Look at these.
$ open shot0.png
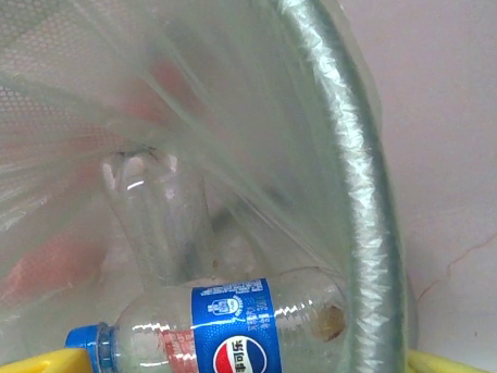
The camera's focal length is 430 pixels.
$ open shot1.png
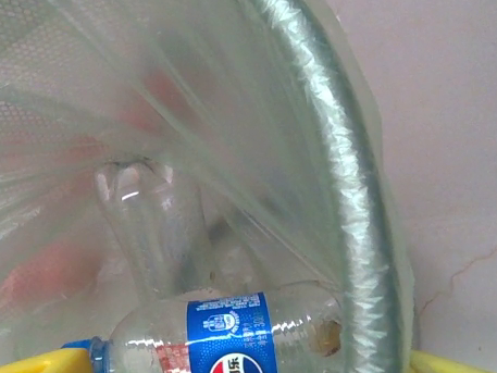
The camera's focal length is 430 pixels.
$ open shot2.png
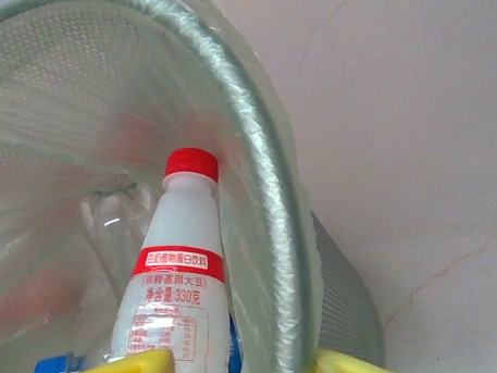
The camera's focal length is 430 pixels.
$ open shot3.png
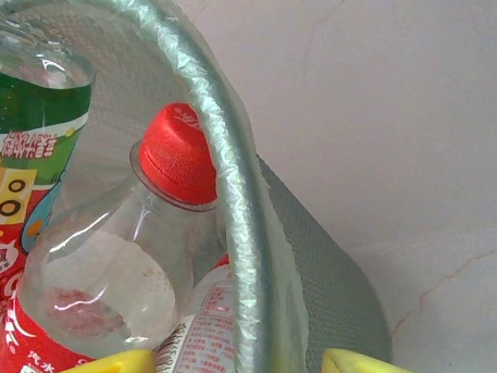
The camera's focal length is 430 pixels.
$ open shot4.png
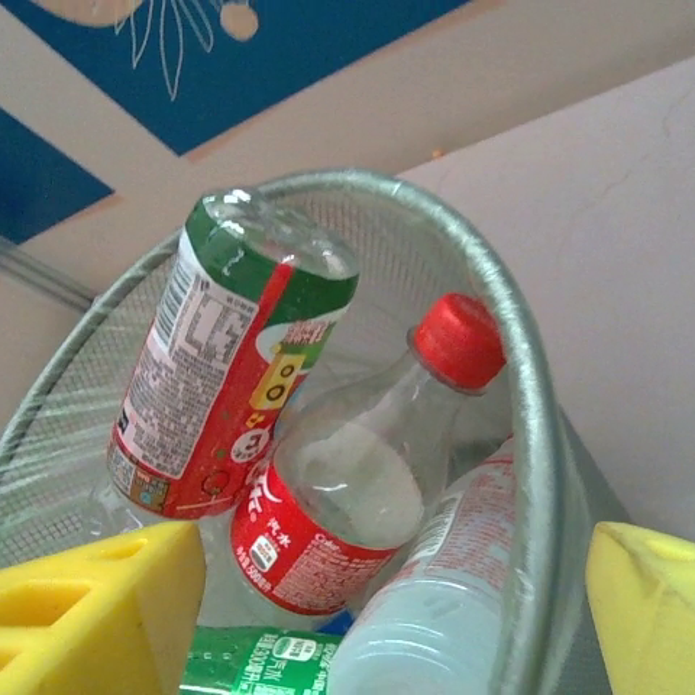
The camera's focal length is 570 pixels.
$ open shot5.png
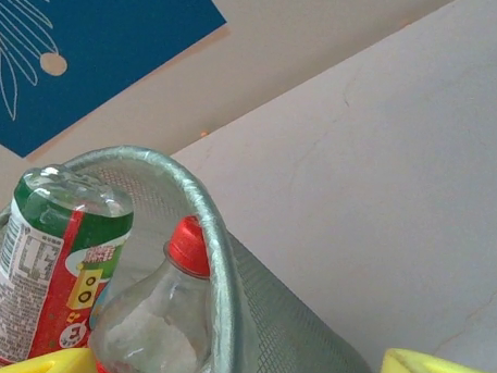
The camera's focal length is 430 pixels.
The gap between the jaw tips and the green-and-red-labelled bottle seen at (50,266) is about 15.0 centimetres.
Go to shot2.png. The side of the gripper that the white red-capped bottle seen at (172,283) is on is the left.
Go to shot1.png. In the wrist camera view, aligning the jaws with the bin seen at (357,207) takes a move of 1.8 centimetres to the right and 4.4 centimetres up.
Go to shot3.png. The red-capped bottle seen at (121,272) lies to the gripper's left.
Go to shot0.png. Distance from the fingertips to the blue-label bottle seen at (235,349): 12.0 centimetres.
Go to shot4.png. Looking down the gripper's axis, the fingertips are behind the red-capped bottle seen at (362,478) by 7.8 centimetres.
